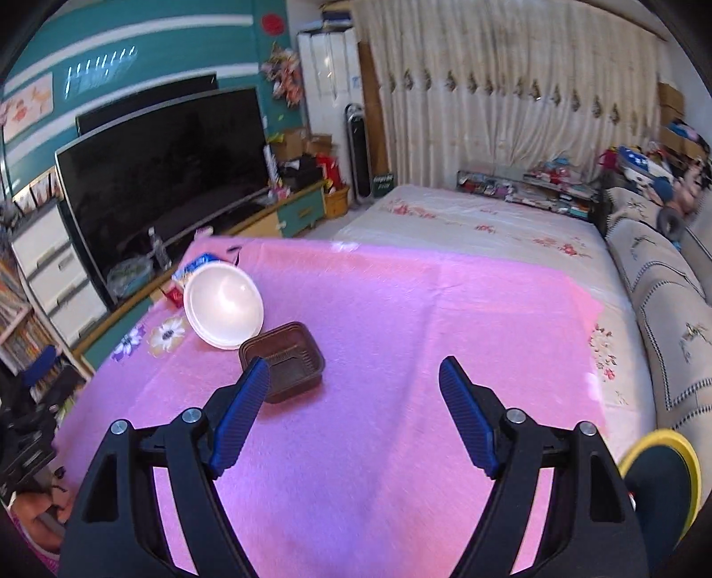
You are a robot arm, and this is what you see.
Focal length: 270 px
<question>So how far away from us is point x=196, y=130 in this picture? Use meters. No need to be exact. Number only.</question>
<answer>1.29</answer>
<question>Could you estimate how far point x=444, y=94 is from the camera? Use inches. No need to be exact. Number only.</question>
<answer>76</answer>
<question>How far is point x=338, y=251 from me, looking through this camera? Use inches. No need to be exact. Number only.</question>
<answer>14</answer>
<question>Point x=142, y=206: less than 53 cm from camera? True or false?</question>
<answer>False.</answer>
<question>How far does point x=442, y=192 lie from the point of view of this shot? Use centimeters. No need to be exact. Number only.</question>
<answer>210</answer>
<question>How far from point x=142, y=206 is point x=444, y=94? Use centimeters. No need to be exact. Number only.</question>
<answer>254</answer>
